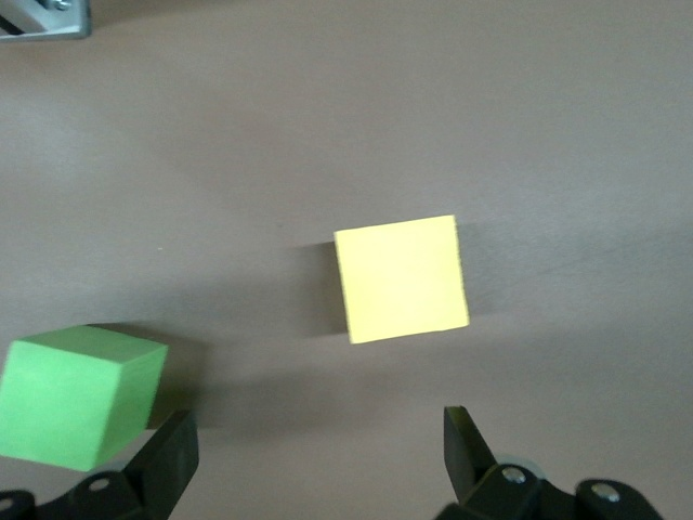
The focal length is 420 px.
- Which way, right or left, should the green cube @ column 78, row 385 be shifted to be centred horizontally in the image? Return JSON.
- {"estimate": "right"}
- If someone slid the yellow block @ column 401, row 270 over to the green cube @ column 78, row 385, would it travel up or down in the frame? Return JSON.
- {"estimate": "down"}
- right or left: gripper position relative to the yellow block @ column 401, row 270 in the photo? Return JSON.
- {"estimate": "left"}
